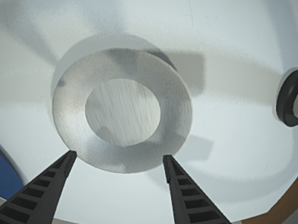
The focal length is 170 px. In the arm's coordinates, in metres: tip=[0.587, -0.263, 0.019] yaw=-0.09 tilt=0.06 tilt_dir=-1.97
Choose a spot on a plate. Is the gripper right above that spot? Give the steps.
Plate: pixel (122, 109)
Spot straight below the gripper: (126, 110)
Gap right in the picture ≈ -0.004 m
Gap up in the picture ≈ 0.000 m
Picture right, in the arm's axes = (cos(yaw), sin(yaw)) = (cos(-0.09), sin(-0.09)) = (0.996, -0.090)
Picture up, in the arm's axes = (-sin(yaw), cos(yaw)) = (0.090, 0.996)
Move = gap right × picture right + gap up × picture up = -0.004 × (0.996, -0.090) + 0.000 × (0.090, 0.996) = (-0.004, 0.000) m
Target = tip + move = (0.587, -0.263) + (-0.004, 0.000) = (0.583, -0.263) m
Length of the move = √((-0.004)² + 0.000²) = 0.004 m
Lined up (within 0.02 m)? 0.004 < 0.02, so yes
